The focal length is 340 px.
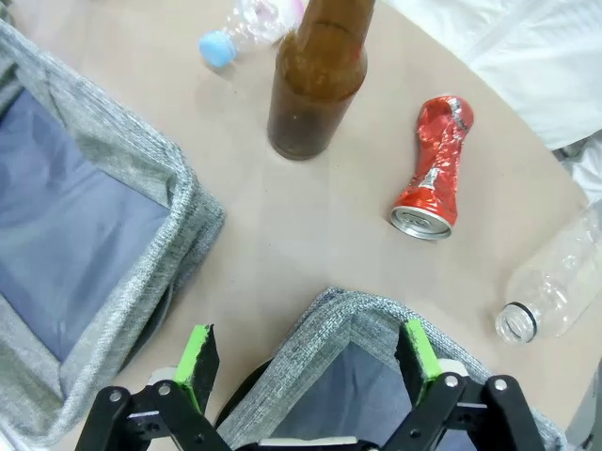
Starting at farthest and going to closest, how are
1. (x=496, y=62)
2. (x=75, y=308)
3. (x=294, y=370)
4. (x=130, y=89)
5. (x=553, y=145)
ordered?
(x=553, y=145), (x=496, y=62), (x=130, y=89), (x=75, y=308), (x=294, y=370)

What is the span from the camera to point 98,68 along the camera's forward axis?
0.882ft

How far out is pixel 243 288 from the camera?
26.2cm

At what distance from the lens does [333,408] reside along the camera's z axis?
0.820 feet

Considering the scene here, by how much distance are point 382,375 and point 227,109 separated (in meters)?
0.262

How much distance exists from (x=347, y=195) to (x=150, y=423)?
0.776ft

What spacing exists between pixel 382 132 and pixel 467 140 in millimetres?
98

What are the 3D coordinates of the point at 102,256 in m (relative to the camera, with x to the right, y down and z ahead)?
(-0.160, 0.019, 0.241)

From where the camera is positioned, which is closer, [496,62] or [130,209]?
[130,209]

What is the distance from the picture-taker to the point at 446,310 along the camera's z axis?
0.938 feet

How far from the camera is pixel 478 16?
0.900 ft

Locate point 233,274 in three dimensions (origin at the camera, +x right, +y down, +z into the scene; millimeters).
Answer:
(-53, 33, 262)

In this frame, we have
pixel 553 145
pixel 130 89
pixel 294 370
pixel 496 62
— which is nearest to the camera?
pixel 294 370

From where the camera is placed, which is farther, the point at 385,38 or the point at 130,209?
the point at 385,38

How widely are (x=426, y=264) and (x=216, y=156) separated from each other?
0.671 ft

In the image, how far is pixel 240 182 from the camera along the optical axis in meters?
0.275

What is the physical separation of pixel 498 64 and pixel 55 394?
535 mm

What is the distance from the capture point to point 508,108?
13.22 inches

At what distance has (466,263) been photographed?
296mm

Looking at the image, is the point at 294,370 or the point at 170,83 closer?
the point at 294,370

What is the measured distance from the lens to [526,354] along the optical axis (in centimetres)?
29.4

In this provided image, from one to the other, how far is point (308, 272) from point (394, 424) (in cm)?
15.3

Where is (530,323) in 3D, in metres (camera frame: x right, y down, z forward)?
(0.191, 0.076, 0.232)
